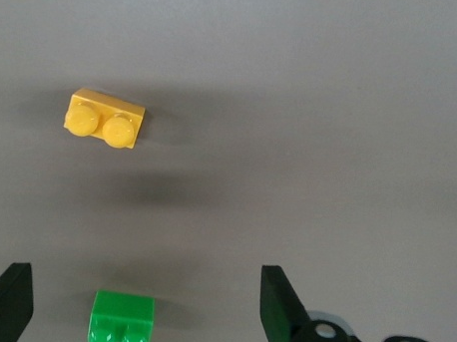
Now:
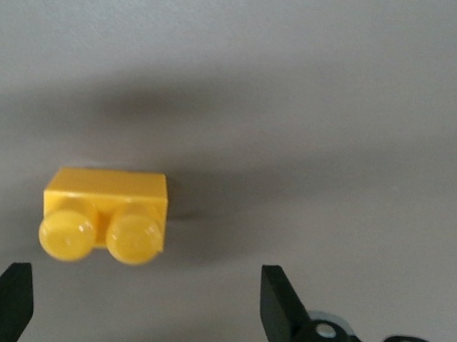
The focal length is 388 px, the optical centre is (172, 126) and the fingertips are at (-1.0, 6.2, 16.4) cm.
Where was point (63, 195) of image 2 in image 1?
[82, 99]
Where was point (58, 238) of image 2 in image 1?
[76, 120]
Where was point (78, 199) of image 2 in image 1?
[90, 103]
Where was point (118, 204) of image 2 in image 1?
[113, 112]
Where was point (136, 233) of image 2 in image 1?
[121, 129]
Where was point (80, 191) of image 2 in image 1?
[92, 100]
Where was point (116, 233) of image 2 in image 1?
[109, 126]
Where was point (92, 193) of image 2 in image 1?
[99, 103]
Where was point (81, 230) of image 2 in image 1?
[91, 119]
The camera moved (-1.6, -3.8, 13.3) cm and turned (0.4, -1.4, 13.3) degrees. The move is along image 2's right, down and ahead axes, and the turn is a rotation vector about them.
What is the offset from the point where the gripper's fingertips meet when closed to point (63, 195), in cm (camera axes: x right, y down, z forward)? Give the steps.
In image 1: (82, 99)
Lens distortion: small
Without the rotation = (82, 99) rotated by (-0.4, 1.4, -13.3) degrees = (88, 122)
Parallax in y = 122 − 195 = -73 px
Pixels from centre = 122 − 126 = -4 px
Depth = (focal length × move down − pixels from centre × move ahead) / parallax = (388 × (-3.8) − (-4) × 13.3) / (-73) = (-1474.4 − (-53.2)) / (-73) = -1421.2 / (-73) = 19.5 cm
Right of the camera = (x − centre x) × depth / focal length = (63 − 172) × 19.5 / 388 = -5.5 cm
Down from the camera = (y − centre y) × depth / focal length = (195 − 126) × 19.5 / 388 = 3.5 cm
From the fingertips = (right, down, depth) − fingertips = (-5.5, 3.5, 19.5) − (-1.0, 6.2, 16.4) = (-4.5, -2.7, 3.1) cm
Between the fingers? no
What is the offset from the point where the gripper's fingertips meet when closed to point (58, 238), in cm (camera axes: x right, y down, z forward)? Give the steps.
In image 1: (76, 120)
Lens distortion: small
Without the rotation = (76, 120) rotated by (-0.4, 1.4, -13.3) degrees = (87, 144)
Parallax in y = 144 − 238 = -94 px
Pixels from centre = 144 − 126 = 18 px
Depth = (focal length × move down − pixels from centre × move ahead) / parallax = (388 × (-3.8) − 18 × 13.3) / (-94) = (-1474.4 − 239.4) / (-94) = -1713.8 / (-94) = 18.2 cm
Right of the camera = (x − centre x) × depth / focal length = (58 − 172) × 18.2 / 388 = -5.3 cm
Down from the camera = (y − centre y) × depth / focal length = (238 − 126) × 18.2 / 388 = 5.3 cm
From the fingertips = (right, down, depth) − fingertips = (-5.3, 5.3, 18.2) − (-1.0, 6.2, 16.4) = (-4.3, -0.9, 1.8) cm
Between the fingers? no
